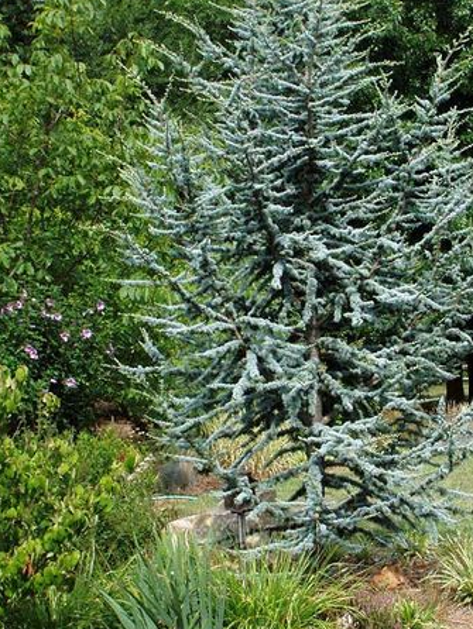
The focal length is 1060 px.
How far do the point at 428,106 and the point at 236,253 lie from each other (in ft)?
5.05

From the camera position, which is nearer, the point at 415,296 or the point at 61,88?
the point at 415,296

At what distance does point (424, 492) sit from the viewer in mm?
6473

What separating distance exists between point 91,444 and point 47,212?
9.03ft

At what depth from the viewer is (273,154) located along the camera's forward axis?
6.75 meters

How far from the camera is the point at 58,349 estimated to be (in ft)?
36.4

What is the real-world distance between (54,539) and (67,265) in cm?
642

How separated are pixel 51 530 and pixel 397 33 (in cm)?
1185

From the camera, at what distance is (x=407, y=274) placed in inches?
270

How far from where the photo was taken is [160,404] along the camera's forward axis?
6.62 meters

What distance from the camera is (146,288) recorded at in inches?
379

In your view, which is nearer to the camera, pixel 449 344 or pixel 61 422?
pixel 449 344

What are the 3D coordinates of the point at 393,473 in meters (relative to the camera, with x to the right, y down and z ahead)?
(0.92, 0.93, 6.18)

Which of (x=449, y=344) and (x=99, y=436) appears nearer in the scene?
(x=449, y=344)

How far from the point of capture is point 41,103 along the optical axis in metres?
9.97

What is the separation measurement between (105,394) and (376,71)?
6889 mm

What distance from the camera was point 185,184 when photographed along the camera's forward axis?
625 centimetres

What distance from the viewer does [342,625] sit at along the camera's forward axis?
5.56m

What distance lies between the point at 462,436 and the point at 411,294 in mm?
967

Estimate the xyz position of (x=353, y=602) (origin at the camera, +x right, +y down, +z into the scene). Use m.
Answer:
(0.64, 1.58, 5.80)

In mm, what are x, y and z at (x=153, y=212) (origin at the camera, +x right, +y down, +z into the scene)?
(-492, -606, 6279)
